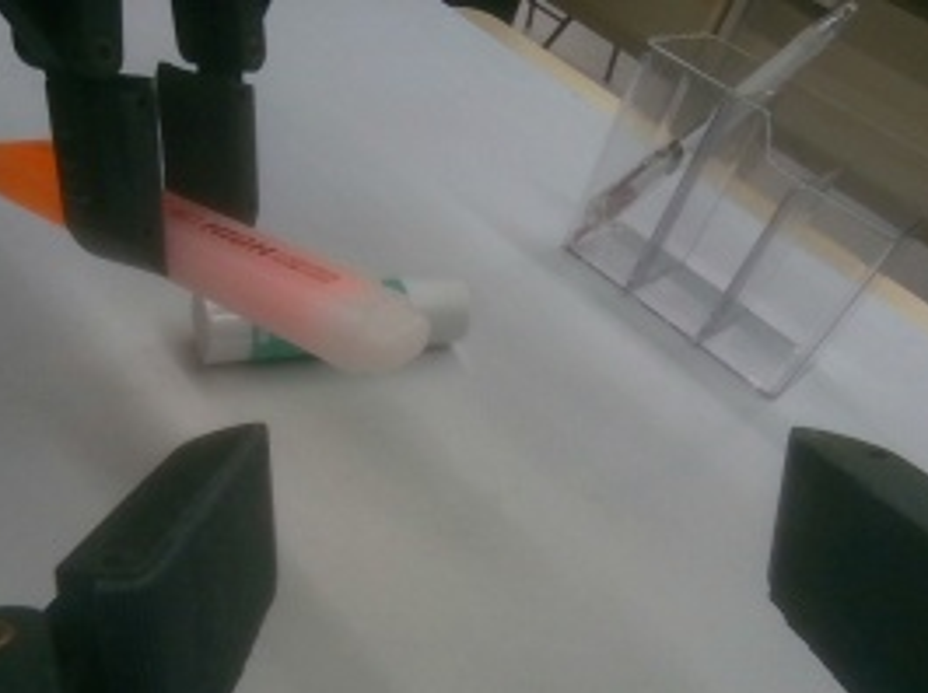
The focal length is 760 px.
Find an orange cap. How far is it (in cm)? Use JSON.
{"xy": [19, 166], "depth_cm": 18.7}
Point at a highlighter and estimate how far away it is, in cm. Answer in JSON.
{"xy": [309, 299], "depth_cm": 16.3}
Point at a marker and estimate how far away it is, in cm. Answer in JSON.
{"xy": [229, 341], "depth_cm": 24.6}
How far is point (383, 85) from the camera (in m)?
0.45
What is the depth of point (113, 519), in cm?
7.4
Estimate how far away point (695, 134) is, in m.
0.31
